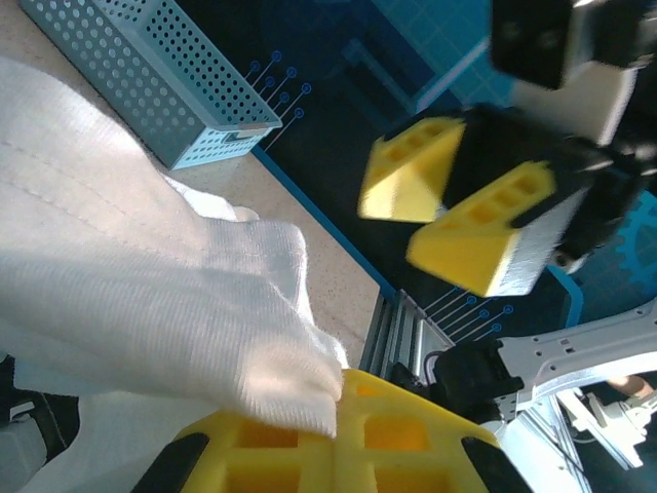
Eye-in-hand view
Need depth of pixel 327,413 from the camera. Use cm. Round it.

7

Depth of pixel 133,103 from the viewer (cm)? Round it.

46

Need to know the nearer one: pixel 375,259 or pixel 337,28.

pixel 337,28

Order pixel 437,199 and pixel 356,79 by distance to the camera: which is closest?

pixel 437,199

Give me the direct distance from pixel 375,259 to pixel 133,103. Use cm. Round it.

47

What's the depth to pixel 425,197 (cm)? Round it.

21

